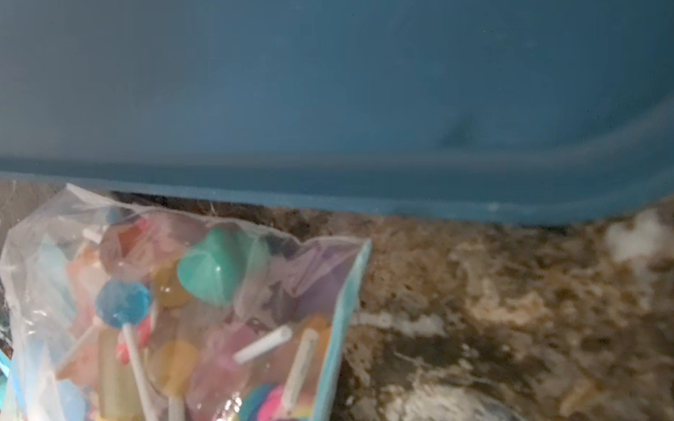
Please report the distance between the lens and the surface at <201, 31>.
A: 121 millimeters
B: 72 millimeters
Answer:
A
Not the pixel distance, the real one: how far is the surface at <576, 186> from the blue tray at <282, 8>?
A: 18 millimeters
B: 35 millimeters
C: 68 millimeters
D: 9 millimeters
Answer:
C
What's the camera depth reading for the blue tray at <282, 8>?
A: 106 millimeters
B: 198 millimeters
Answer:
A
How far into the scene is the surface at <576, 186>, counting from the camera?
A: 77 millimeters
B: 43 millimeters
C: 138 millimeters
D: 249 millimeters
Answer:
A
Which is the closer of the two, the surface at <624, 106> or the surface at <39, 275>?
A: the surface at <624, 106>
B: the surface at <39, 275>
Answer:
A
camera to the surface at <272, 312> distance pls
A: 485 millimeters
B: 187 millimeters
C: 301 millimeters
D: 116 millimeters
Answer:
D
